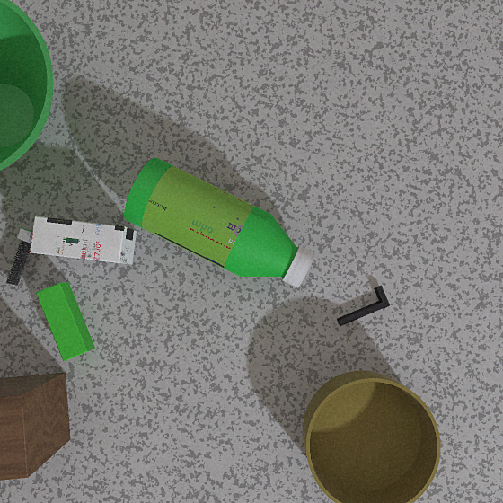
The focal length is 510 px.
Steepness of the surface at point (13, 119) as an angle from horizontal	0°
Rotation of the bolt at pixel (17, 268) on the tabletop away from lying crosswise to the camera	72°
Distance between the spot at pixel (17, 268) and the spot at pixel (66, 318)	59 mm
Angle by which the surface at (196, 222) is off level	12°
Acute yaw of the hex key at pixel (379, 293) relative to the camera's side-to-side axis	23°
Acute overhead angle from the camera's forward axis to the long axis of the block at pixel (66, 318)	22°
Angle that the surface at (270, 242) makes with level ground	30°
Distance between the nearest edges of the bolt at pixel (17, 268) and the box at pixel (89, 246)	8 mm
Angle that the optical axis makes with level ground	87°
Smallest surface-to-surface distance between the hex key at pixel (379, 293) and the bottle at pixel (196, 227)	45 mm
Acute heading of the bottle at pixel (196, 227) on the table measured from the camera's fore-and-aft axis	63°
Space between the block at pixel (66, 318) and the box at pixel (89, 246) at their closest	20 mm
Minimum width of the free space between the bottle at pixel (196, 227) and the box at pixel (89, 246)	4 mm
